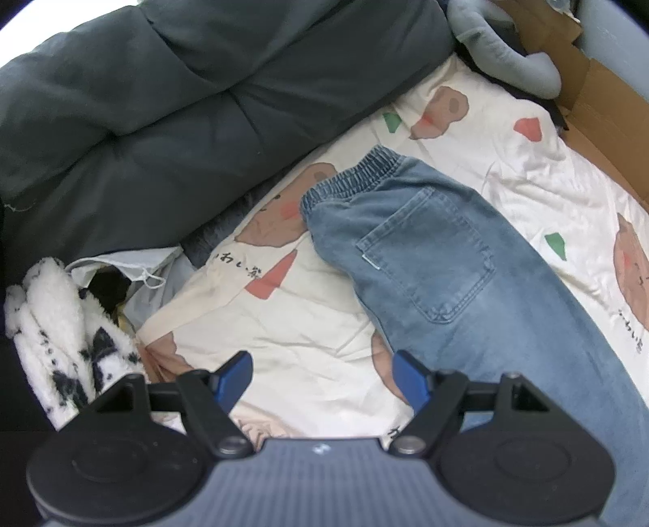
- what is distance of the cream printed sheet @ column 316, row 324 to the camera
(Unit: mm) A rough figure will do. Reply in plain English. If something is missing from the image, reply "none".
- 385 mm.
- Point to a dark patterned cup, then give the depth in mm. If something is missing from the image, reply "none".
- none
